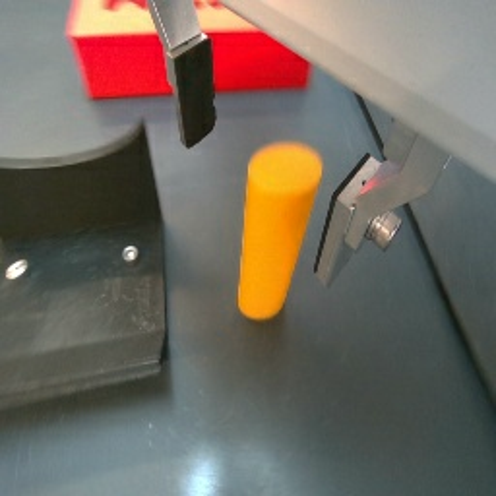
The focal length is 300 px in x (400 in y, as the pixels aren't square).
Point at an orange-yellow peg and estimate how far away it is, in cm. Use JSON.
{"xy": [283, 179], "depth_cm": 13.3}
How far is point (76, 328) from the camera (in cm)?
19.5
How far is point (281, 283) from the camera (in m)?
0.185
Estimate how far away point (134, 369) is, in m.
0.157
